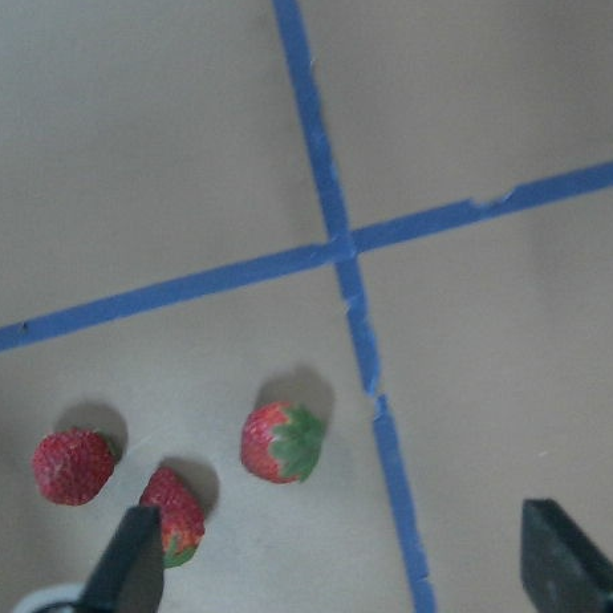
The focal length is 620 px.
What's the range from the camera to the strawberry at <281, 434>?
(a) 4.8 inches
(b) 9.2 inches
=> b
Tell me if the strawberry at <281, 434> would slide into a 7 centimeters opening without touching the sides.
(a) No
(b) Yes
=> b
